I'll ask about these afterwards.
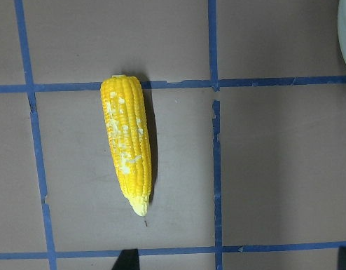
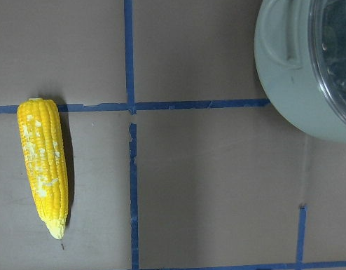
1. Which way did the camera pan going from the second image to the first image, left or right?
left
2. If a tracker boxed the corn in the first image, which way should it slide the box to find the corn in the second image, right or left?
left
